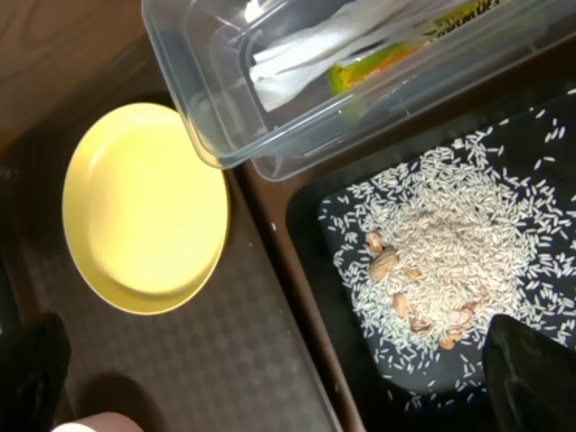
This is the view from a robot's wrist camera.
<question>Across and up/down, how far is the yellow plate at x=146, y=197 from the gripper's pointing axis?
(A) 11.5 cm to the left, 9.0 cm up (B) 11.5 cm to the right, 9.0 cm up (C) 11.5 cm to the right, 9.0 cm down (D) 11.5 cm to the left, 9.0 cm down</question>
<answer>D</answer>
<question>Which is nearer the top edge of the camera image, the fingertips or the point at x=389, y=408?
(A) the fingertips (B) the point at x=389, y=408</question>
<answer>A</answer>
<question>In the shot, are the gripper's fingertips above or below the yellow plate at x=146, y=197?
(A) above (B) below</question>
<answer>B</answer>
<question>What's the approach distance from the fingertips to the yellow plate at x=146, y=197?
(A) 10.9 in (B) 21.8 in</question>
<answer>A</answer>
